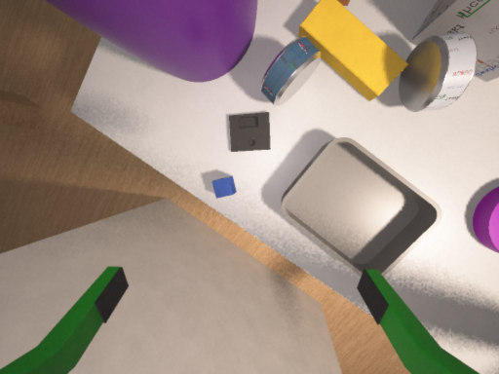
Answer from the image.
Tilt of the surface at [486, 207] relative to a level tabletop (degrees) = 90°
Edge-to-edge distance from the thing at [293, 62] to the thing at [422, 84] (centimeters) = 11.8 centimetres
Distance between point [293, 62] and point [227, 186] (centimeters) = 19.2 centimetres
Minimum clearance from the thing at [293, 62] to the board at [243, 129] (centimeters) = 1.8 centimetres
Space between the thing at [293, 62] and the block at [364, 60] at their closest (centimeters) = 2.0 centimetres
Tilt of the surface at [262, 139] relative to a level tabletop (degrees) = 0°
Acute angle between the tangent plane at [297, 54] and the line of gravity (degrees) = 78°
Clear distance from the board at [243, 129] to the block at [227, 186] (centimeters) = 4.1 centimetres
